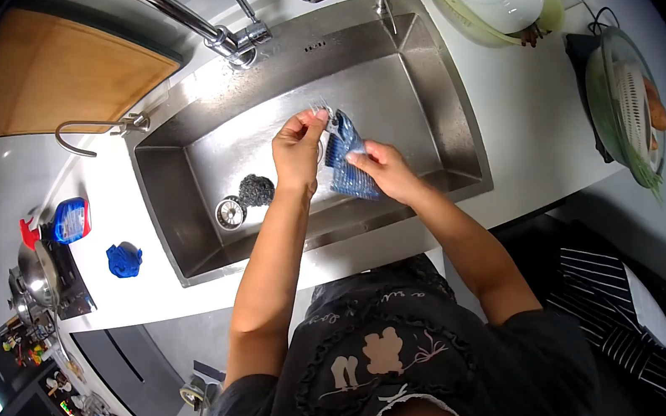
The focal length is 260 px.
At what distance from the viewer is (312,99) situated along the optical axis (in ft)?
2.038

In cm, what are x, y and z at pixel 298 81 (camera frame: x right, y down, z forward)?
(-8.6, -32.6, 59.7)

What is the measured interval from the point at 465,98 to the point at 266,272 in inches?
17.71

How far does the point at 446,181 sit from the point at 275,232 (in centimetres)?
51.0

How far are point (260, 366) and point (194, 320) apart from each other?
1706 mm

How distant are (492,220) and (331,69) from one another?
510mm

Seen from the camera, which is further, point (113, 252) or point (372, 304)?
point (113, 252)

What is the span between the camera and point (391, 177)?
350mm

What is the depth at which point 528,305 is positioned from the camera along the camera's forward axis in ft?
0.789

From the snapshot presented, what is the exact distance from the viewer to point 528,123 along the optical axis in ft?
1.286

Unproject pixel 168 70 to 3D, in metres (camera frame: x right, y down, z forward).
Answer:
(-0.339, -0.298, 0.400)

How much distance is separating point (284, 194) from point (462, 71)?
0.401 metres

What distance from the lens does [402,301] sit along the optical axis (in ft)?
0.979

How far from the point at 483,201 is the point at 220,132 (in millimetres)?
690

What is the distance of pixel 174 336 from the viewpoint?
1.507 m

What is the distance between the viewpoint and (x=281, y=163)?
31.3 cm

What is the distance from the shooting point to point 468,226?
333mm

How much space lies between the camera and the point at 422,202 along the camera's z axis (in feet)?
1.133

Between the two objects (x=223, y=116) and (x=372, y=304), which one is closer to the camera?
(x=372, y=304)

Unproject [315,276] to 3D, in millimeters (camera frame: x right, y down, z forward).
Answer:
(-34, 137, 499)
